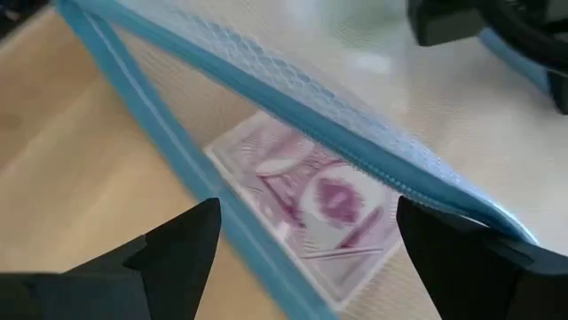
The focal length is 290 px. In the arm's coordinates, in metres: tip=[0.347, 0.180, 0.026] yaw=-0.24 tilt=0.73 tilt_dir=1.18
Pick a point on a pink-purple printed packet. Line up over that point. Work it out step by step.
Pink-purple printed packet: at (315, 209)
Where the gripper would land: (295, 224)
Error right in the picture ≈ 0.010 m
Error up in the picture ≈ 0.008 m
Picture right, in the arm's axes = (cos(yaw), sin(yaw)) = (cos(-0.24), sin(-0.24)) = (0.971, -0.238)
Picture up, in the arm's axes = (-sin(yaw), cos(yaw)) = (0.238, 0.971)
Move = error right · picture right + error up · picture up = 0.010 · (0.971, -0.238) + 0.008 · (0.238, 0.971) = (0.012, 0.005) m
Goal = tip + move = (0.347, 0.180) + (0.012, 0.005) = (0.359, 0.185) m
Length of the move = √(0.012² + 0.005²) = 0.013 m
Lined up before moving (within 0.02 m)? 0.013 < 0.02, so yes
